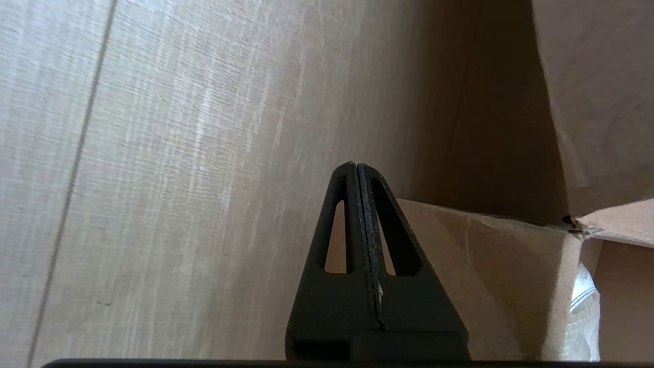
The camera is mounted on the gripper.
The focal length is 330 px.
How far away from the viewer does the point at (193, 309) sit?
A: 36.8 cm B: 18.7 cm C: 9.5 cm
B
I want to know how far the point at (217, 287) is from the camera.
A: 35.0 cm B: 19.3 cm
B
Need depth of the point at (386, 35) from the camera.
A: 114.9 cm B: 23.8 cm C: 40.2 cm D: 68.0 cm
B
